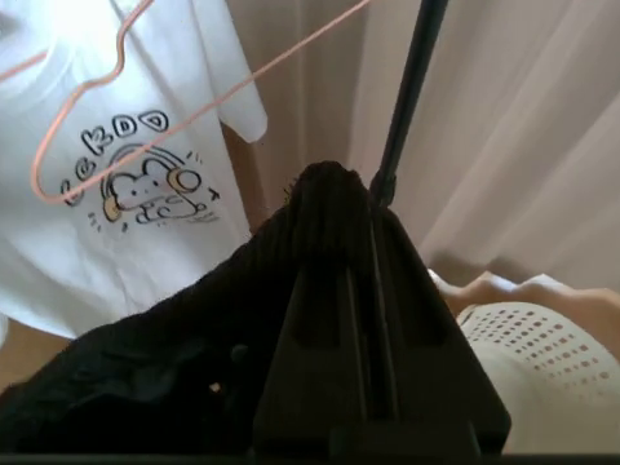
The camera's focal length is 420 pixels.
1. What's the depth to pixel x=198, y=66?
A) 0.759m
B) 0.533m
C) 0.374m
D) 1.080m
B
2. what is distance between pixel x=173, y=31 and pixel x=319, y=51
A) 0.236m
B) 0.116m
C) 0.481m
A
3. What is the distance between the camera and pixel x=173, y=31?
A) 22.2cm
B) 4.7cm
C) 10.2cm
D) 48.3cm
D
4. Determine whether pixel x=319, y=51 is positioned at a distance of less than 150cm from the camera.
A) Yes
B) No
A
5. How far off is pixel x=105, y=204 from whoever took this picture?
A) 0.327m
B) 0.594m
B
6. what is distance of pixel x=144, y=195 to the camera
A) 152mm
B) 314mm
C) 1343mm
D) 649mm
D
